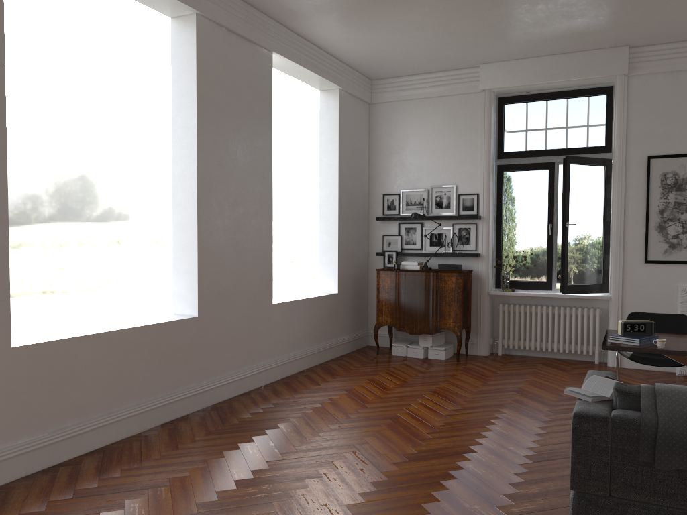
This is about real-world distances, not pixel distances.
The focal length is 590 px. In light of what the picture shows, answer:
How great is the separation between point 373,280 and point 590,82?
13.1ft

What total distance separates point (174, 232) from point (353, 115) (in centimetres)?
381

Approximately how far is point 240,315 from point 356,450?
2.21 m

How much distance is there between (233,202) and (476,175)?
3.78 m

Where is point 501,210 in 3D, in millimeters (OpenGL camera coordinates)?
(2228, 850, -8387)

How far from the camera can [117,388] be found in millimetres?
4688

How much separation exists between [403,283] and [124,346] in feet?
13.8

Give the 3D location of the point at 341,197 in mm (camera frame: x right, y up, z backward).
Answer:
(-32, 1003, -8166)

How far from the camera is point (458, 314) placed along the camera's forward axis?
7.81 m

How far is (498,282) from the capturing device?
332 inches

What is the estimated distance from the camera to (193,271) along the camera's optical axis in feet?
18.2

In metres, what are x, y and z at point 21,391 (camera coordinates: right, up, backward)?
(-2.14, -0.80, -3.95)

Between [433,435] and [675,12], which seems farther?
[675,12]

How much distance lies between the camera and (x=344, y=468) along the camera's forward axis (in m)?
4.15

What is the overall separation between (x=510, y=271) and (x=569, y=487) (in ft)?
15.9

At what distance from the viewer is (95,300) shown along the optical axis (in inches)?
777

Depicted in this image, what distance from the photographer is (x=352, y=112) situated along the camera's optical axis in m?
8.43

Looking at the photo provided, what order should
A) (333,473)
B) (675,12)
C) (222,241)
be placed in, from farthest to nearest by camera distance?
(675,12) > (222,241) > (333,473)

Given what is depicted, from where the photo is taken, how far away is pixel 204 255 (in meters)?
5.61

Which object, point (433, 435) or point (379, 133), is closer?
point (433, 435)

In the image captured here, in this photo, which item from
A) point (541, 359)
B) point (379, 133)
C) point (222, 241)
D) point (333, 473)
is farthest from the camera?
point (379, 133)

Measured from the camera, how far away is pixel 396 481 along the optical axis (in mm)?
3926

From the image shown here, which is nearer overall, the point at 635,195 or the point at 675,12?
the point at 675,12
